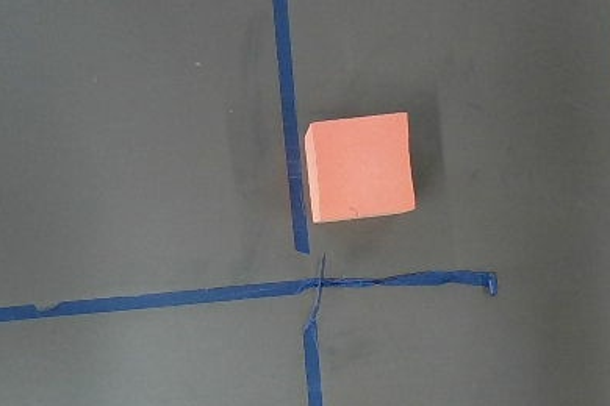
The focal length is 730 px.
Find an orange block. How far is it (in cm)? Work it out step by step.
Pixel: (357, 155)
Edge pixels: (309, 172), (409, 162)
Apparent size = sqrt((409 - 309)^2 + (172 - 162)^2) = 100 px
Physical size ≈ 6.2 cm
Distance from the camera = focal length * physical size / apparent size = 730 * 6.2 / 100 = 45.3 cm
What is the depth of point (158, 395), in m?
0.518
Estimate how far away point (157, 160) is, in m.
0.506
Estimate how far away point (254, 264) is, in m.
0.513
